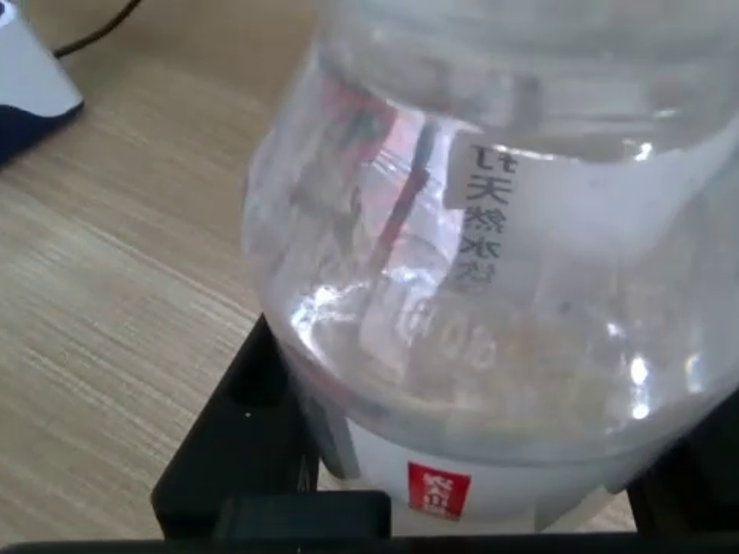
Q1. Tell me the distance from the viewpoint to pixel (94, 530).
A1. 21.1 centimetres.

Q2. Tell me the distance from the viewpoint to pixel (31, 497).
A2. 22.0 centimetres.

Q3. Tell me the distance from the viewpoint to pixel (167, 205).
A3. 29.7 centimetres.

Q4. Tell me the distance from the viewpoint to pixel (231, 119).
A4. 32.8 centimetres.

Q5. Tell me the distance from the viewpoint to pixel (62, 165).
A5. 31.7 centimetres.

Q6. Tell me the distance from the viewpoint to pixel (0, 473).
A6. 22.5 centimetres.

